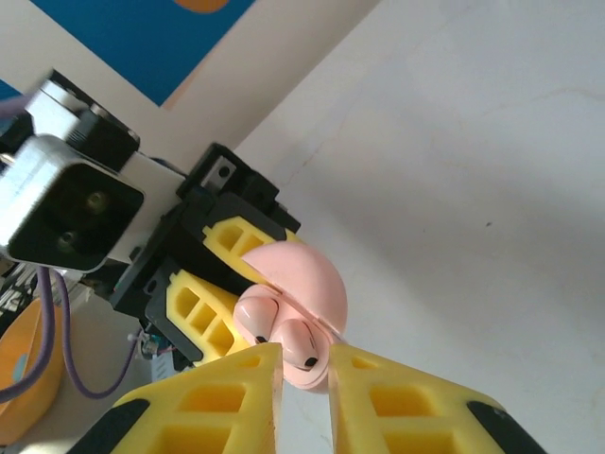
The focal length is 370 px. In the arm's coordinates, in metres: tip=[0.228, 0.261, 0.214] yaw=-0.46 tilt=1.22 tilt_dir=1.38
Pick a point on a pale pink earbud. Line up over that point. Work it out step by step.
Pale pink earbud: at (295, 336)
Where the gripper would land: (503, 453)
Error right in the picture ≈ -0.012 m
Error up in the picture ≈ 0.012 m
Picture right, in the arm's axes = (cos(yaw), sin(yaw)) = (cos(-0.46), sin(-0.46)) = (0.896, -0.444)
Picture up, in the arm's axes = (-sin(yaw), cos(yaw)) = (0.444, 0.896)
Move = error right × picture right + error up × picture up = -0.012 × (0.896, -0.444) + 0.012 × (0.444, 0.896) = (-0.005, 0.016) m
Goal = tip + move = (0.228, 0.261) + (-0.005, 0.016) = (0.223, 0.277) m
Length of the move = √((-0.005)² + 0.016²) = 0.017 m
Lined up before the move (within 0.02 m)? 0.017 < 0.02, so yes
